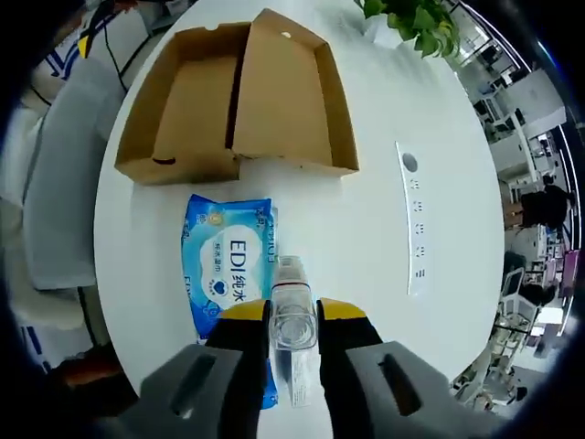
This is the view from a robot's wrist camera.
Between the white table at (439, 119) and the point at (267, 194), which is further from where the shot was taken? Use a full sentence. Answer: For the point at (267, 194) versus the white table at (439, 119), the deeper object is the white table at (439, 119).
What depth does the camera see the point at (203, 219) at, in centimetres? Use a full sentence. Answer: The camera sees the point at (203, 219) at a depth of 20.7 centimetres.
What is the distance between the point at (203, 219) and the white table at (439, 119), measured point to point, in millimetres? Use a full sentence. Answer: The point at (203, 219) and the white table at (439, 119) sit about 592 millimetres from each other.
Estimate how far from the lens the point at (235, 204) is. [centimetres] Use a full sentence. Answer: The point at (235, 204) is at a depth of 21.3 centimetres.
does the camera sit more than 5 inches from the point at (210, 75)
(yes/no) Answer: Yes.
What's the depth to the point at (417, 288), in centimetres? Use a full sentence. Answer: The range from the camera to the point at (417, 288) is 28.7 centimetres.
